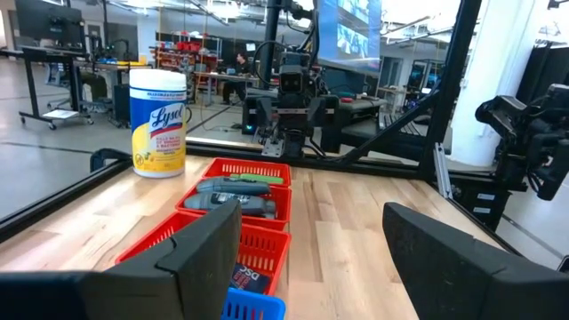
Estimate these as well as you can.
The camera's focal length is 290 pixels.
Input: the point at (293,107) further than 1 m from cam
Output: no
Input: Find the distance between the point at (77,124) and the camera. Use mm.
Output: The depth is 3616 mm.
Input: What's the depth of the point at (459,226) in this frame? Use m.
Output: I'd estimate 0.538 m.
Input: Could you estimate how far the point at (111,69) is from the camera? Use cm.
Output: Looks like 359.9 cm.
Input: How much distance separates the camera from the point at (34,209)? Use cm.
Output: Maybe 41.4 cm.
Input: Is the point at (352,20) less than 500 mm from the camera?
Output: no
